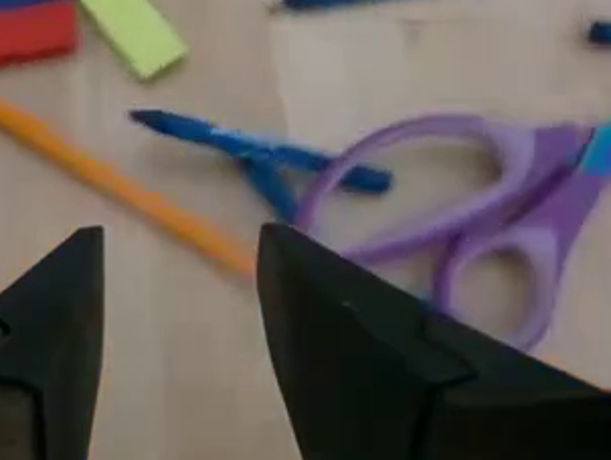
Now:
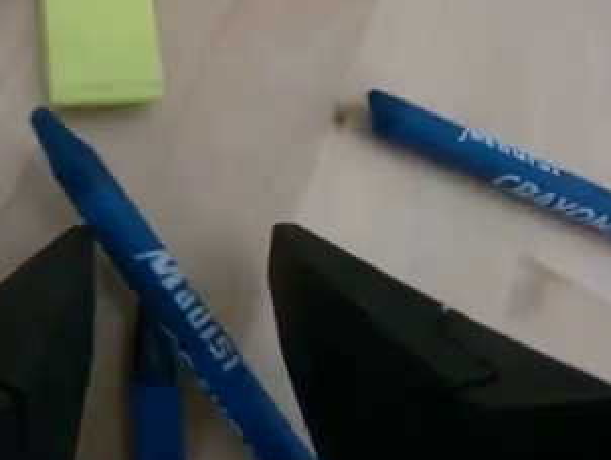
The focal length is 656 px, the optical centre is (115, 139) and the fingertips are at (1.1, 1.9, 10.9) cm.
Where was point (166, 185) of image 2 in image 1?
[211, 86]
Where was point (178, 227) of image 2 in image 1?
[227, 101]
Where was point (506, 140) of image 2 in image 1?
out of view
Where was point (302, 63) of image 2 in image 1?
out of view
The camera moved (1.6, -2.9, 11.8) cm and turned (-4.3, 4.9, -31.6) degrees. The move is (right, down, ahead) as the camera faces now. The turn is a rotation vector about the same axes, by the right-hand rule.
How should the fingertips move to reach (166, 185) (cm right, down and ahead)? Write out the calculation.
Match in image 1: (211, 86)
Lens distortion: small
Corrected for the turn = (211, 86) rotated by (4.3, -4.9, 31.6) degrees = (184, 82)
Parallax in y = 82 - 185 = -103 px
Pixels from centre = 82 - 139 = -57 px
Depth = (focal length * move down - pixels from centre * move ahead) / parallax = (656 * (-2.9) - (-57) * 11.8) / (-103) = (-1902.4 - (-672.6)) / (-103) = -1229.8 / (-103) = 11.9 cm
Right of the camera = (x - centre x) * depth / focal length = (166 - 115) * 11.9 / 656 = 0.9 cm
Down from the camera = (y - centre y) * depth / focal length = (185 - 139) * 11.9 / 656 = 0.8 cm
Offset = (right, down, depth) - fingertips = (0.9, 0.8, 11.9) - (1.1, 1.9, 10.9) = (-0.2, -1.1, 1.0) cm
Between the fingers? maybe
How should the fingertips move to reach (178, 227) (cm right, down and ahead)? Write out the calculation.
Match in image 1: (227, 101)
Lens distortion: small
Corrected for the turn = (227, 101) rotated by (4.3, -4.9, 31.6) degrees = (189, 103)
Parallax in y = 103 - 227 = -124 px
Pixels from centre = 103 - 139 = -36 px
Depth = (focal length * move down - pixels from centre * move ahead) / parallax = (656 * (-2.9) - (-36) * 11.8) / (-124) = (-1902.4 - (-424.8)) / (-124) = -1477.6 / (-124) = 11.9 cm
Right of the camera = (x - centre x) * depth / focal length = (178 - 115) * 11.9 / 656 = 1.1 cm
Down from the camera = (y - centre y) * depth / focal length = (227 - 139) * 11.9 / 656 = 1.6 cm
Offset = (right, down, depth) - fingertips = (1.1, 1.6, 11.9) - (1.1, 1.9, 10.9) = (0.0, -0.3, 1.0) cm
Between the fingers? maybe
